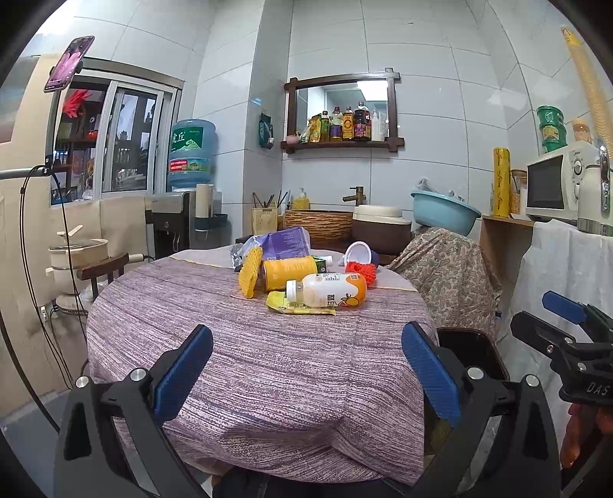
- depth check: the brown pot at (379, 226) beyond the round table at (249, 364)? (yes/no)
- yes
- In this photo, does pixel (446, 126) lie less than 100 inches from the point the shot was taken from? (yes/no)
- yes
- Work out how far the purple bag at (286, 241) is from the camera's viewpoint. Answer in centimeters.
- 55 centimeters
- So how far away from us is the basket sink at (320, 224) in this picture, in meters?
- 1.02 meters
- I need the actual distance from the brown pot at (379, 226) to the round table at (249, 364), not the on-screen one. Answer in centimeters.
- 73 centimeters
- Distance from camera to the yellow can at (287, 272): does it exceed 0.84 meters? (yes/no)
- no
